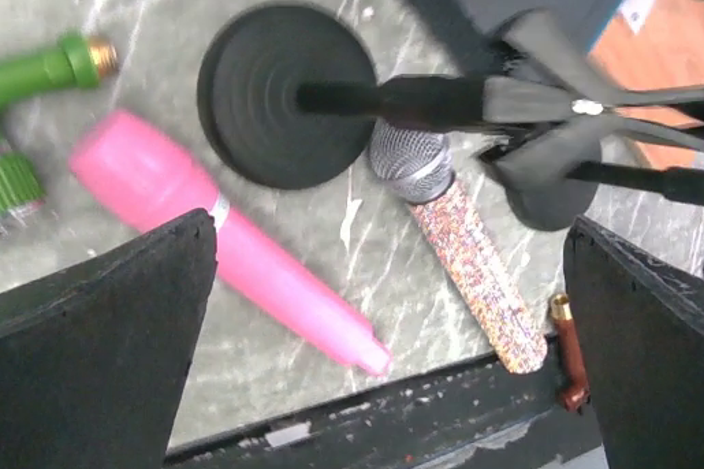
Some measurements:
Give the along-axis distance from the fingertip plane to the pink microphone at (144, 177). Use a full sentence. Moving straight along its axis, the tool tip reaches the level of the pink microphone at (144, 177) after 7.8cm.
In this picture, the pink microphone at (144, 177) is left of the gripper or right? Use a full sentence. To bring the tool in line with the pink microphone at (144, 177), nudge it left.
